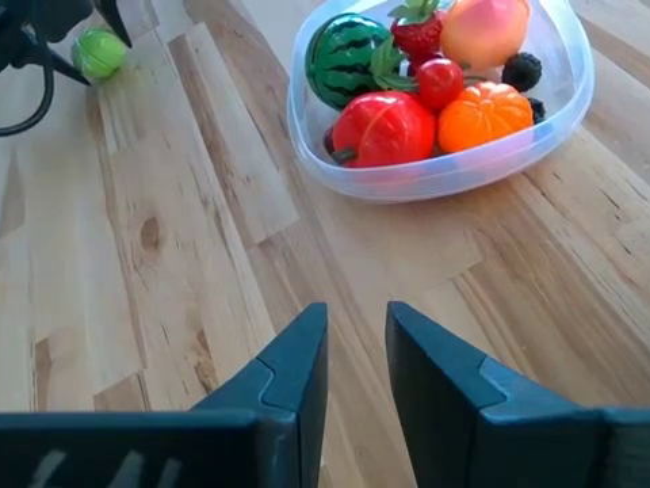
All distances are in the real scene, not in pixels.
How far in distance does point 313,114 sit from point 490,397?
295 mm

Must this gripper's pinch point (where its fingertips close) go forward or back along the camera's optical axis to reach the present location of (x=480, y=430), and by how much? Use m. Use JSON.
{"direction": "back", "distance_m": 0.051}

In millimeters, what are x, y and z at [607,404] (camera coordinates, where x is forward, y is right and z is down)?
(205, 132, 75)

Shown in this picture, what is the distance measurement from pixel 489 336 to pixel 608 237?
0.084 metres

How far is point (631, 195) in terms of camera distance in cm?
24.4

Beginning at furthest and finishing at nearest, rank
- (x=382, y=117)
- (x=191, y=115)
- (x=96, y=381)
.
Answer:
(x=191, y=115) → (x=96, y=381) → (x=382, y=117)

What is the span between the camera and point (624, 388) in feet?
0.675

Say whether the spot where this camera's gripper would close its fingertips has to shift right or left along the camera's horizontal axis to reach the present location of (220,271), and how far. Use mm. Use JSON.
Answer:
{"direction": "left", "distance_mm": 82}

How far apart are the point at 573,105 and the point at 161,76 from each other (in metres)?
0.372

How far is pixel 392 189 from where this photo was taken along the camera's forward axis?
26.1 cm

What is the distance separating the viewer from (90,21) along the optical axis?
1.803 feet

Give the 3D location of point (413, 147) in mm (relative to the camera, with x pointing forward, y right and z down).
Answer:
(261, 52, -57)

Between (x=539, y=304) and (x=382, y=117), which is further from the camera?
(x=382, y=117)

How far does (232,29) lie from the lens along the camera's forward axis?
44.3 centimetres

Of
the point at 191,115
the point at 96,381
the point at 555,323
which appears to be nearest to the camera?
the point at 555,323

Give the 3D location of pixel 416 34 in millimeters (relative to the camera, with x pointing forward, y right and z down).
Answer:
(285, 59, -136)

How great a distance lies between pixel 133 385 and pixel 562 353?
0.256 metres

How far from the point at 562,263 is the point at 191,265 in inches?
9.30

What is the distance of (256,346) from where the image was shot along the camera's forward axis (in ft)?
0.886

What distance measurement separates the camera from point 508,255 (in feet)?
0.816

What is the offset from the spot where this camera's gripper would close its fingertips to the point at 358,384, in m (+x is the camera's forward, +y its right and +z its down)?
(0.132, 0.009, 0.058)

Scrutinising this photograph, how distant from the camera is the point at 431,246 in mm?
265

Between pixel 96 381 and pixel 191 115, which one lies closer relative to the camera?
pixel 96 381

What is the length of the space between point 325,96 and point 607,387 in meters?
0.234

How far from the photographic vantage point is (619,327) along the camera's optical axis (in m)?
0.218

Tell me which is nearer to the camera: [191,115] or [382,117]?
[382,117]

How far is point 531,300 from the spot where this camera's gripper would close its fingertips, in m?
0.162
